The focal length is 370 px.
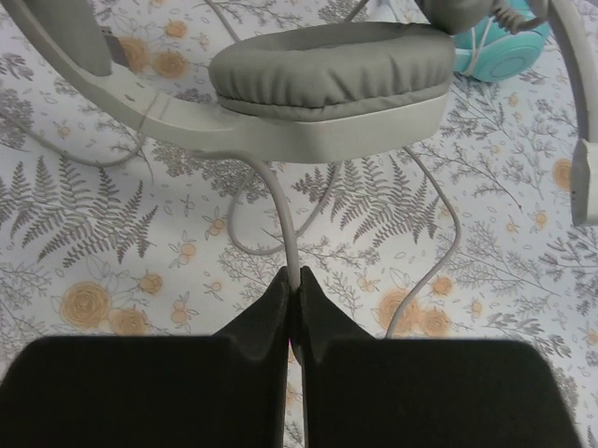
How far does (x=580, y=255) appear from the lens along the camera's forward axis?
414 mm

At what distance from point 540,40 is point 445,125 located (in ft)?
0.373

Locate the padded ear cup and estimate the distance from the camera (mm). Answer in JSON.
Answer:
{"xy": [327, 69], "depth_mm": 135}

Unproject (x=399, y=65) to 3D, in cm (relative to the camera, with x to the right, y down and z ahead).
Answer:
(3.8, -6.2, 14.0)

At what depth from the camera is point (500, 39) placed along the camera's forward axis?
1.154 ft

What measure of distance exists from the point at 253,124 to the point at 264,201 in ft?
0.668

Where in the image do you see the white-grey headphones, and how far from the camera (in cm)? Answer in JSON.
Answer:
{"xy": [309, 130], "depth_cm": 14.8}

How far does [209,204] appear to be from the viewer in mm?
349

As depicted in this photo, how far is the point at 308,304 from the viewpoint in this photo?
102mm

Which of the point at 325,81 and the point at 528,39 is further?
the point at 528,39

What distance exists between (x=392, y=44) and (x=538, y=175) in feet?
1.199

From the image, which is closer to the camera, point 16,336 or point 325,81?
point 325,81

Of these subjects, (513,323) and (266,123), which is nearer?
(266,123)

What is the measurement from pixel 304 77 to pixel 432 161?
29.6cm

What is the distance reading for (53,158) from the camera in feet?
1.080

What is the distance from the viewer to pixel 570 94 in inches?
17.34

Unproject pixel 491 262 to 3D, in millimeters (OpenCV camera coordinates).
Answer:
(207, 37, 393)

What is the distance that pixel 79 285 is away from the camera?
319mm

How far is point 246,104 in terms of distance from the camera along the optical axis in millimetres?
155
